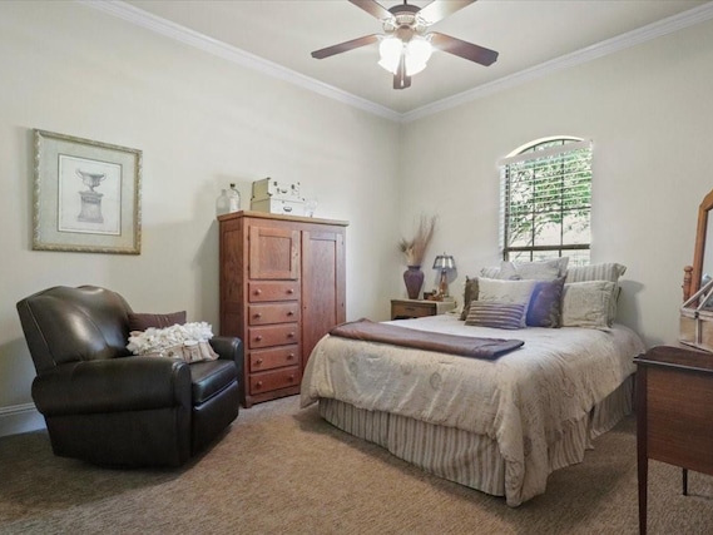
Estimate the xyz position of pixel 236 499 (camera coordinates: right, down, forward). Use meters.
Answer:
(-0.57, 1.10, 1.97)

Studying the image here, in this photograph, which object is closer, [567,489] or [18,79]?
[567,489]

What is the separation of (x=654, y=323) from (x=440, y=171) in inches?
105

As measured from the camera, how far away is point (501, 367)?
1.94 m

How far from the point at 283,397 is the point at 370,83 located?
10.8 ft

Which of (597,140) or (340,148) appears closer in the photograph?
(597,140)

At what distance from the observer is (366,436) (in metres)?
2.61

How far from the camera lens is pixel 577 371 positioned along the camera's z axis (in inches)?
88.1

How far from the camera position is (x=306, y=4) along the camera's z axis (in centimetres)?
307

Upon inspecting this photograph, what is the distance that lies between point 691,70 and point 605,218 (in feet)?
4.06

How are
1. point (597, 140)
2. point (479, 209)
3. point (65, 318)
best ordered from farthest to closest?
point (479, 209), point (597, 140), point (65, 318)

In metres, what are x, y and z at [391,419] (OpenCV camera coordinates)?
(0.21, 0.90, 2.45)

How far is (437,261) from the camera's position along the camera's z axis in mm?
4594

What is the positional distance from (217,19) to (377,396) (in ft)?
10.3

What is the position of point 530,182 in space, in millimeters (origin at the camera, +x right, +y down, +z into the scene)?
(1768, -863, 4093)

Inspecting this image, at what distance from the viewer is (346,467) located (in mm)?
2272

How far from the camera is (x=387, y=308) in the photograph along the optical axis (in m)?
5.18

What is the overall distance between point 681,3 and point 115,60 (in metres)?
4.24

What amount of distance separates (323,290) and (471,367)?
212 cm

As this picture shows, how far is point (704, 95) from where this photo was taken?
298 centimetres

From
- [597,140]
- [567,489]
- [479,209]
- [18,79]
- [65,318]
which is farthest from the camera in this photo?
[479,209]

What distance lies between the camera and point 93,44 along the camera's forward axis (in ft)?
10.2

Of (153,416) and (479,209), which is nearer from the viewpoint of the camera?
(153,416)
